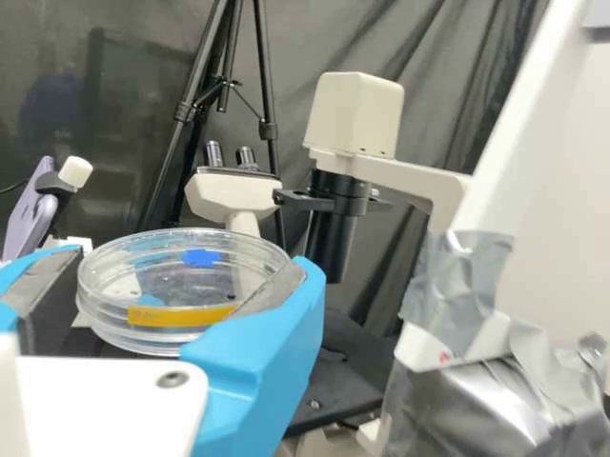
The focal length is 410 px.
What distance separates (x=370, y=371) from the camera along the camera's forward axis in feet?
1.368

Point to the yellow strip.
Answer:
(182, 316)

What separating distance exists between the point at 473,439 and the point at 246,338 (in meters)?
0.221

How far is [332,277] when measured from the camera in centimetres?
42.9

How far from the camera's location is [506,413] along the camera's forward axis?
237 millimetres

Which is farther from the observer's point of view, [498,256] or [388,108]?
[388,108]

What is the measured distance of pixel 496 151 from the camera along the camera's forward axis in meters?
0.247

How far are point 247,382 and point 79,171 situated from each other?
0.312 meters

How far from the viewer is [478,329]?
27.2 cm

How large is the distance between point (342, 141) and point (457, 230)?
6.76 inches

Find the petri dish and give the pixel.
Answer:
(182,285)

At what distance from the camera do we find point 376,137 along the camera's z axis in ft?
1.320

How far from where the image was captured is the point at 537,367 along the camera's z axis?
0.284 m

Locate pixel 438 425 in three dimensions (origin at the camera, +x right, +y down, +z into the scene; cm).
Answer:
(8.2, 12.4, 26.4)

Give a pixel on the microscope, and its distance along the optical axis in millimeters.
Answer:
[355, 114], 386 millimeters

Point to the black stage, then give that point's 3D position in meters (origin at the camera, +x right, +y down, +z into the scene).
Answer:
(347, 372), at (0.038, 0.143, 0.410)

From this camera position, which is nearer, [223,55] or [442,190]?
[442,190]

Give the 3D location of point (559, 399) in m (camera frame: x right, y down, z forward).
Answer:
(0.154, 0.105, 0.258)

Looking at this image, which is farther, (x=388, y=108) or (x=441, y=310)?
(x=388, y=108)

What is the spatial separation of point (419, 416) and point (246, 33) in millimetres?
858

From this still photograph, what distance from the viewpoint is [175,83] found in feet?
2.914
